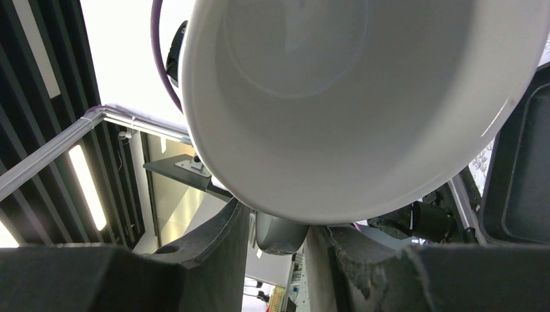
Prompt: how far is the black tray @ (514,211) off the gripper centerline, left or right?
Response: 31.5 cm right.

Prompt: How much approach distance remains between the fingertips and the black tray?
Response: Roughly 10.1 cm ahead of the tips.

